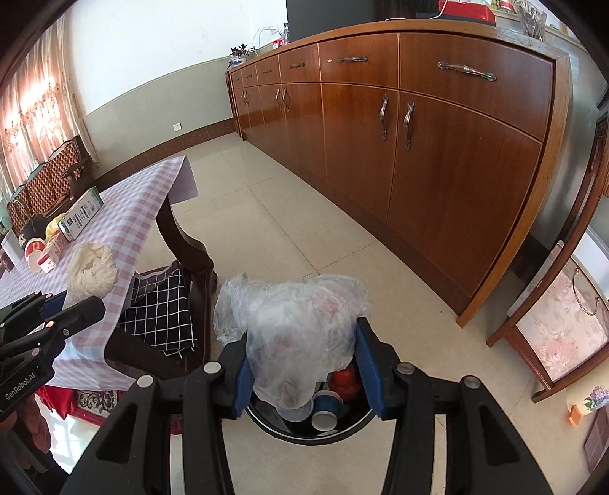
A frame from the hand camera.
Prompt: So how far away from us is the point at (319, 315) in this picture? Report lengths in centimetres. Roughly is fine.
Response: approximately 9 cm

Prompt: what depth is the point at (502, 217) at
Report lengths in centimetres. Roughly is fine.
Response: approximately 36 cm

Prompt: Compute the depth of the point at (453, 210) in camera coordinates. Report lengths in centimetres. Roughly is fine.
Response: approximately 49 cm

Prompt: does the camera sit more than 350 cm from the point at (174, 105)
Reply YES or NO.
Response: NO

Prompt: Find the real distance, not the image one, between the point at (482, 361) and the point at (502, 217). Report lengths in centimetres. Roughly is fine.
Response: approximately 42 cm

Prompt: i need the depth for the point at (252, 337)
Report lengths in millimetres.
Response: approximately 96 mm

